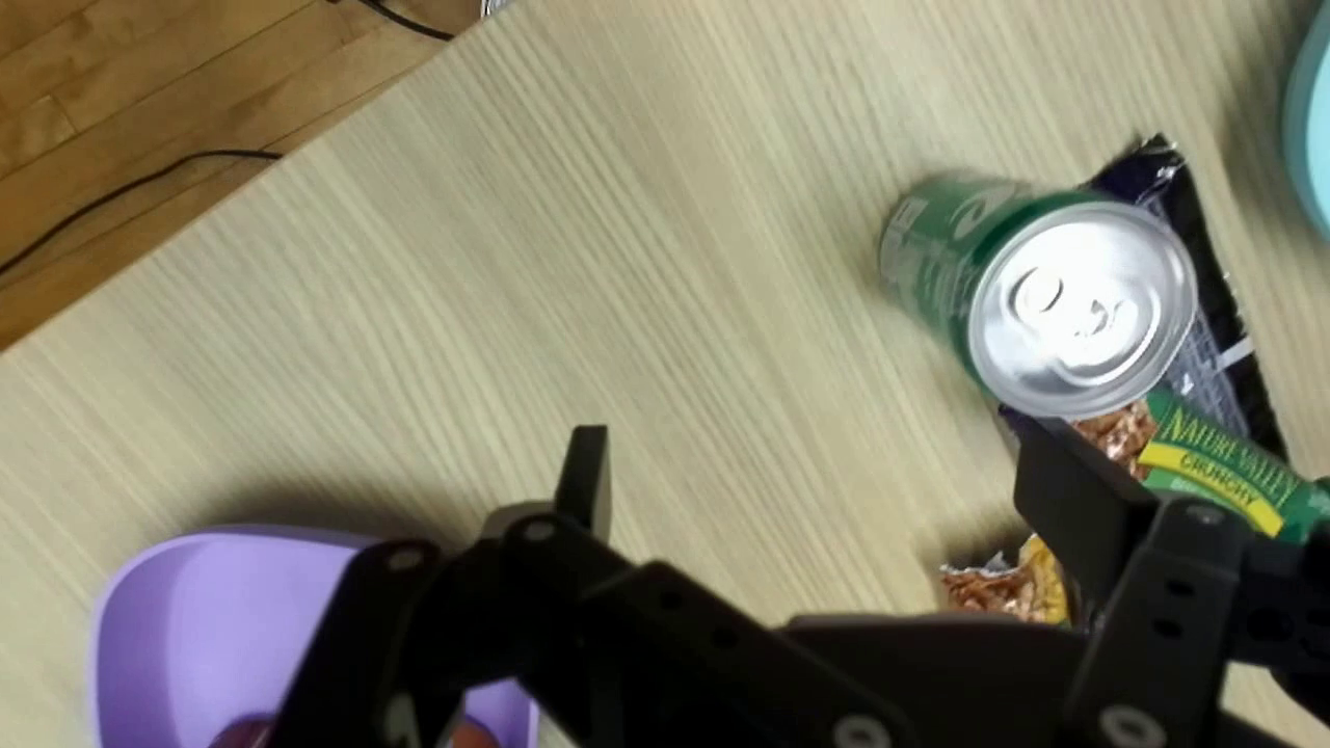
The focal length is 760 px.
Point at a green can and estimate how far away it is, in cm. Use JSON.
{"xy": [1041, 273], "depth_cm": 18.5}
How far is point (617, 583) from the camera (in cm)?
9.6
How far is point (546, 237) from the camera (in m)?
0.286
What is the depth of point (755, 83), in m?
0.269
